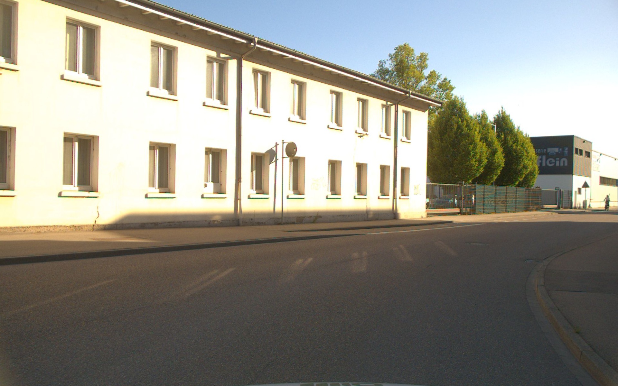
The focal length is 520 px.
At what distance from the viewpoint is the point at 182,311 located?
6.37 meters

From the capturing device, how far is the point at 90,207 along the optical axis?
14.7 metres

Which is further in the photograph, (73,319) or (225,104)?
(225,104)

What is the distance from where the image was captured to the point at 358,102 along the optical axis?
2530 centimetres

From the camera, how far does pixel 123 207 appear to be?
15.5m

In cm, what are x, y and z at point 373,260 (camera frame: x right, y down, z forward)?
(136, 155, 1190)

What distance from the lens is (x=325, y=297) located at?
7.57m

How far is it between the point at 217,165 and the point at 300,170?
4457mm

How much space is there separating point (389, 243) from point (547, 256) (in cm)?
437

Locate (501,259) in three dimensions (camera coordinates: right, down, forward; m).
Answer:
(4.64, 1.65, 12.86)

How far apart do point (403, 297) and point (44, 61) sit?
36.9 feet

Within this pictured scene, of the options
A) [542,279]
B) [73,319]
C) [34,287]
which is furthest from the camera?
[542,279]

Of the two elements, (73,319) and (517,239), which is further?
(517,239)

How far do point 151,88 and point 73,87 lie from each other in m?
2.48

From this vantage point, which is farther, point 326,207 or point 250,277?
point 326,207

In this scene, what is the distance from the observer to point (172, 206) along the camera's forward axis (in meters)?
16.8

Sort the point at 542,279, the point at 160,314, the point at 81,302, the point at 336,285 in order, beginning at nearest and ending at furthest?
the point at 160,314
the point at 81,302
the point at 336,285
the point at 542,279

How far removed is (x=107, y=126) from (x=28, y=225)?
341cm

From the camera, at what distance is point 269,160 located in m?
20.4

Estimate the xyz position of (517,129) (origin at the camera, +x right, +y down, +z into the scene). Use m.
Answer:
(17.39, -4.90, 44.50)

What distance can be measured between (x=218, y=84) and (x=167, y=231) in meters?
5.95

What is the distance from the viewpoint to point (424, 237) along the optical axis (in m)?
18.1

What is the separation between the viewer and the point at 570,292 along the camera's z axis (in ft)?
26.6
